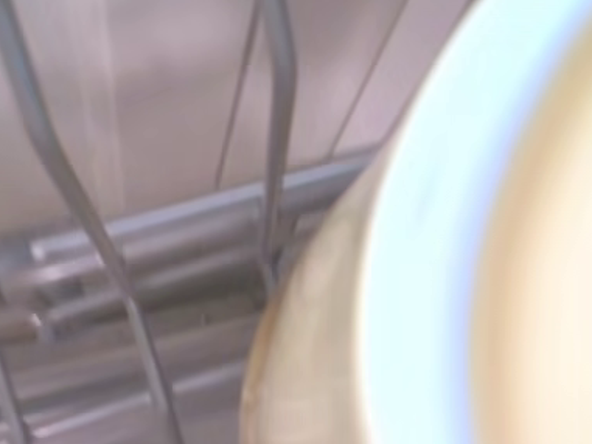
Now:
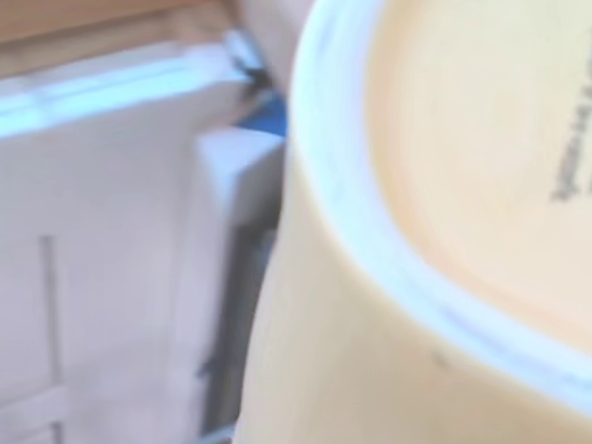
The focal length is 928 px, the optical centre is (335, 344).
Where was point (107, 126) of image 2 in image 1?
out of view
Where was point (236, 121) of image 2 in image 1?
out of view
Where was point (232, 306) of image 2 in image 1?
out of view
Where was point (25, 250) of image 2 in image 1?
out of view
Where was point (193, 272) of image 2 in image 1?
out of view
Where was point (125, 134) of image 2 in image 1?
out of view
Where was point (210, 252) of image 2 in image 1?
out of view
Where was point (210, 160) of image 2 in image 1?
out of view
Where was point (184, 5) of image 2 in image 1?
out of view
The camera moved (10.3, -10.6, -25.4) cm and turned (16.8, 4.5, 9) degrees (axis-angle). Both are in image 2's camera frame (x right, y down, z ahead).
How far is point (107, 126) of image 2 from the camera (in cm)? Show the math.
Same point in image 1: out of view, so can't triangulate
Depth: about 29.8 cm
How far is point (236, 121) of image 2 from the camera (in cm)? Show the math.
Same point in image 1: out of view, so can't triangulate
Depth: about 31.8 cm
